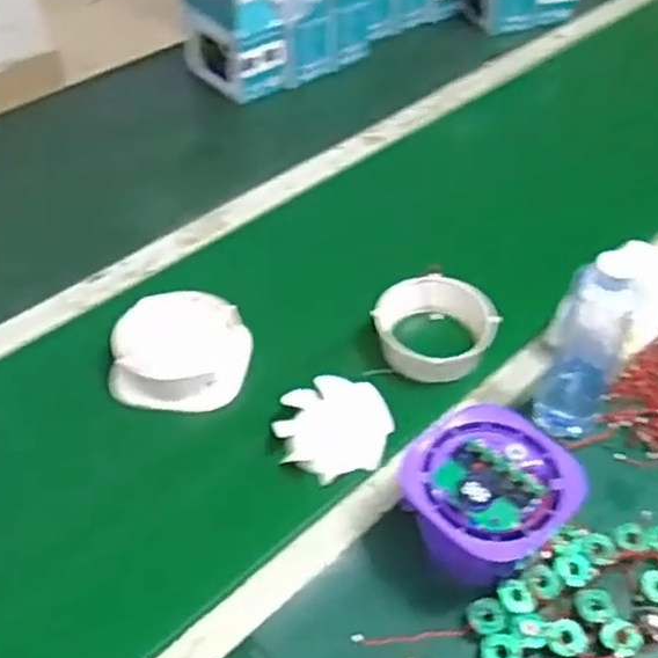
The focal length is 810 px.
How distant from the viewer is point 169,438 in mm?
844

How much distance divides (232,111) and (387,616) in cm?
88.0

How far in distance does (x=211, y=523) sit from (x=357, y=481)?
0.494 feet

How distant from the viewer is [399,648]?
679 millimetres

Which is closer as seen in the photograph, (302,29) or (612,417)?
(612,417)

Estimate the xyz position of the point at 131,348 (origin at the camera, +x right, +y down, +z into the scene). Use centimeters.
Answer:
(-20.3, 2.0, 84.6)

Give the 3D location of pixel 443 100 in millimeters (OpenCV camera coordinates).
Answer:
(179, -358, 1255)

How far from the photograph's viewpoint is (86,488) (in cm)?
80.8

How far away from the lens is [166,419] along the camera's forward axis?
85.5 centimetres

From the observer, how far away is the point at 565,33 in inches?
55.05

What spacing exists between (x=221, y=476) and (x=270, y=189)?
1.486ft

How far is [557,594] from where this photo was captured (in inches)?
27.61

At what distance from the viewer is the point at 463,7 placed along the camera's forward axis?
55.27 inches

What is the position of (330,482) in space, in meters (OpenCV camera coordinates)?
(0.002, 0.152, 0.798)

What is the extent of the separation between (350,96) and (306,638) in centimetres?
87.9

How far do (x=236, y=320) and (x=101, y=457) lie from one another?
0.199 meters

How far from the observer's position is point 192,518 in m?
0.806

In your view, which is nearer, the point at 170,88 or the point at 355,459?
the point at 355,459

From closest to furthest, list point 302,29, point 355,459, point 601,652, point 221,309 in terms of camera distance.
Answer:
point 601,652 < point 355,459 < point 221,309 < point 302,29

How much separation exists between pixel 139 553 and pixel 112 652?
92 mm

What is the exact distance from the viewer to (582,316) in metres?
0.762

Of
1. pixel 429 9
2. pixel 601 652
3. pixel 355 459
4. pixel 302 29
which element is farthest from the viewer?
pixel 429 9

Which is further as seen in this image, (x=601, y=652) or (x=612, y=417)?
(x=612, y=417)
